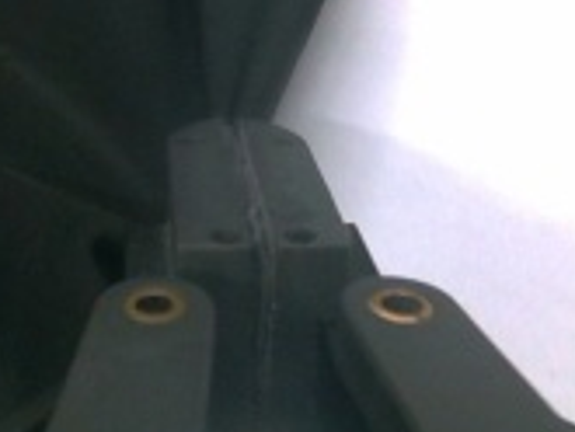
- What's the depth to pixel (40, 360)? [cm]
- 10.6 cm.
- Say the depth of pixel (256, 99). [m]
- 0.132 m.
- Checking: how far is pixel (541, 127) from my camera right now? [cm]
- 14.5 cm.
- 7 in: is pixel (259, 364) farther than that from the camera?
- No.
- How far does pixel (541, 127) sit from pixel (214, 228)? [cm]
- 8.5 cm.
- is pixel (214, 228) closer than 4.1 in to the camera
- Yes.
